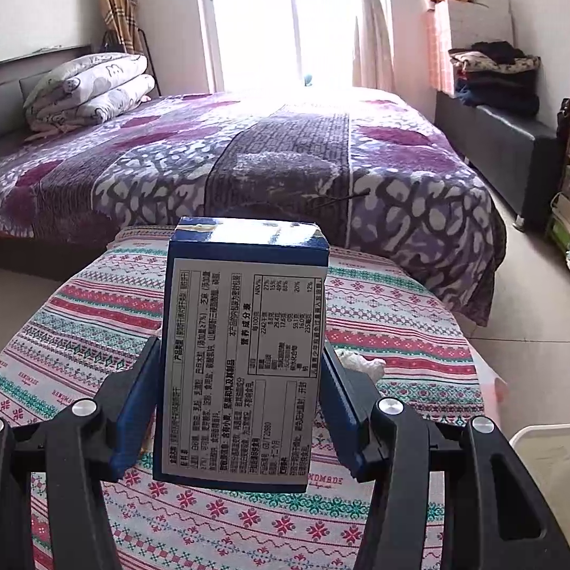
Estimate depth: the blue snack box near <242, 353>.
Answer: 10.5 centimeters.
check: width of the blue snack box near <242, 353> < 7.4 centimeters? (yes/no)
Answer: Yes.
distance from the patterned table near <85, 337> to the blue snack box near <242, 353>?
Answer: 35.0 centimeters.
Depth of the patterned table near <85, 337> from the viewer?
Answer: 38.5 centimeters.
